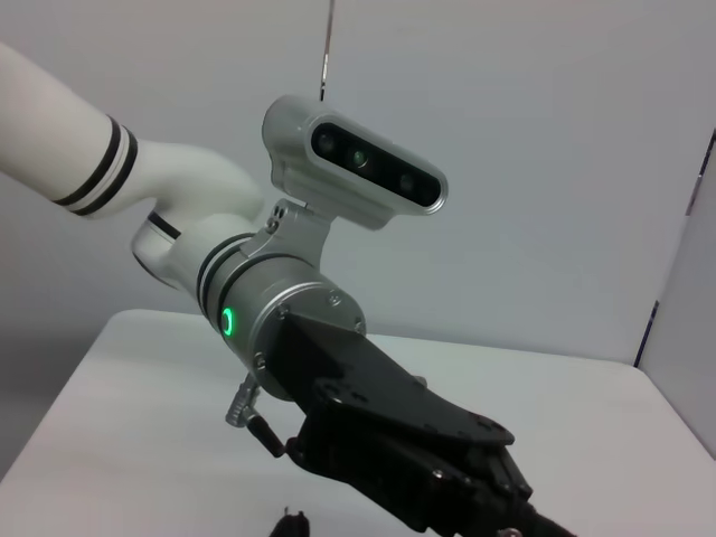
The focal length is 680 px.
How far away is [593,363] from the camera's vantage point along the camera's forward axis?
77.8 centimetres

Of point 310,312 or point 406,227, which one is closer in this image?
point 310,312

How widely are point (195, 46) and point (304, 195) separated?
0.428m

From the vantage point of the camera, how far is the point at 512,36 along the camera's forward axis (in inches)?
25.75

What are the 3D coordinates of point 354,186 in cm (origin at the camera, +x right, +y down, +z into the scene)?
(-0.5, -3.5, 27.9)

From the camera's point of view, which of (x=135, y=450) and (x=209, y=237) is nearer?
(x=209, y=237)

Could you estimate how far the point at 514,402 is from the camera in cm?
67.1

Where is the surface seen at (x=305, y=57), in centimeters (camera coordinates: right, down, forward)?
(-5.8, -20.6, 65.7)

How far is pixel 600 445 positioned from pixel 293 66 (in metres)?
0.458

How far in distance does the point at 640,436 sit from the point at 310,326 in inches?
19.34

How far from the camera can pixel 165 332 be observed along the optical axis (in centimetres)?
69.8

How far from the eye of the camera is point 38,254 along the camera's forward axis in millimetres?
733

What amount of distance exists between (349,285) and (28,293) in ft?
1.153

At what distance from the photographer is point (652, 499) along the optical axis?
1.837 ft

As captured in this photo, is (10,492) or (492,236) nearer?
(10,492)

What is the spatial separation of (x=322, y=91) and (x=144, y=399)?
0.335 metres

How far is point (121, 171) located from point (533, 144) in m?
0.466

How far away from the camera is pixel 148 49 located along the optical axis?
2.137 feet

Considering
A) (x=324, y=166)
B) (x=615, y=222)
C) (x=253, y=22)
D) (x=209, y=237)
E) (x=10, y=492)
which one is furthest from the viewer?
(x=615, y=222)

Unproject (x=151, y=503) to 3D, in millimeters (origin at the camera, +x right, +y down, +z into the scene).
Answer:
(-149, 163, 478)

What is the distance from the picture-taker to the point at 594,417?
666 millimetres

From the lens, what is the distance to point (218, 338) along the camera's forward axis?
70.5 cm

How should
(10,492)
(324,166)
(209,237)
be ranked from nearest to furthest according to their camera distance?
(324,166) < (209,237) < (10,492)
